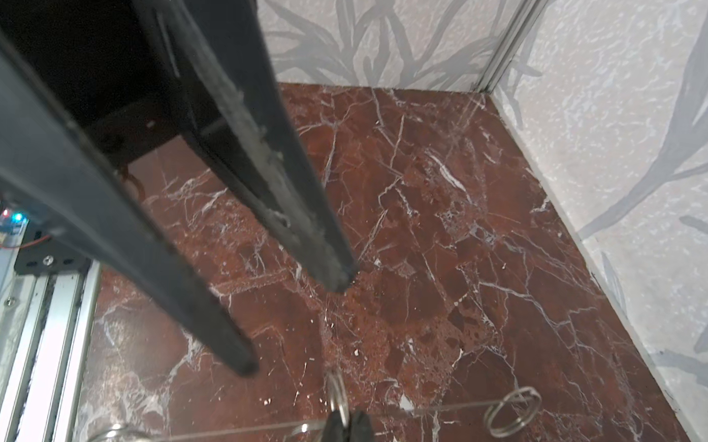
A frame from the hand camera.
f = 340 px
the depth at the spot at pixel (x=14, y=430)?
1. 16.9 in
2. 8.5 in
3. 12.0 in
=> 3.
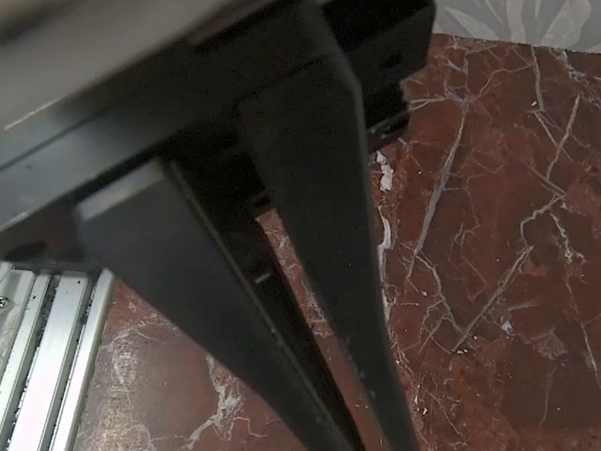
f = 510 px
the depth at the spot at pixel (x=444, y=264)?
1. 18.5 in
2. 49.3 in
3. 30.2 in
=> 1.
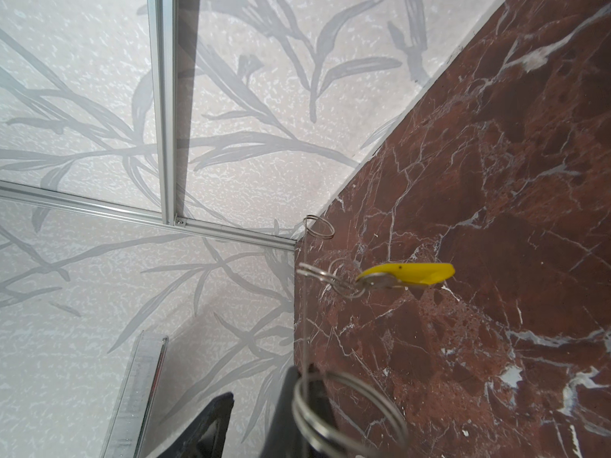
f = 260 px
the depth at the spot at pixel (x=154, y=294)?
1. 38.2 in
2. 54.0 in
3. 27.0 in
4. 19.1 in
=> 3.
